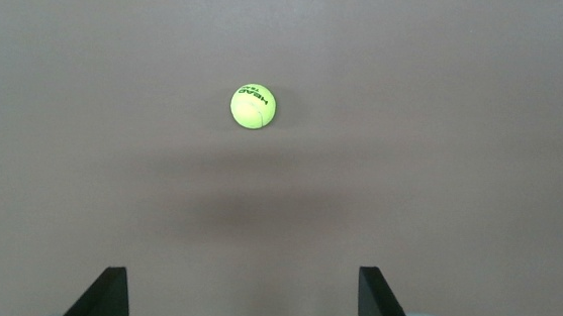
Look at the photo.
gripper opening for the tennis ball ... 6.5 cm
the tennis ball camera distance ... 56.0 cm
